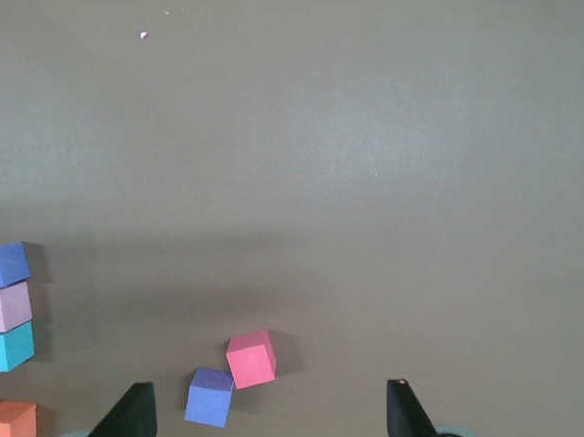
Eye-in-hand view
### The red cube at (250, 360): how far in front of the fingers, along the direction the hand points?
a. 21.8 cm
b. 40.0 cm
b

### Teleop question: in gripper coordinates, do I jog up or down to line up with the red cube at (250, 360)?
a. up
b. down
b

